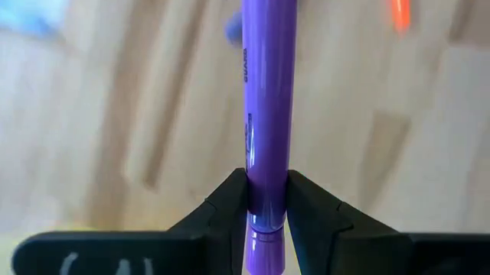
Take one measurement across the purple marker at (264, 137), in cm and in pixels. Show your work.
Actual size ≈ 1.6 cm
Edge pixels: (246, 137), (289, 137)
Size in pixels = 289 − 246 = 43 px
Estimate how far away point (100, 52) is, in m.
0.272
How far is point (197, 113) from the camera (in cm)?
24.8
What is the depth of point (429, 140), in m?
0.207
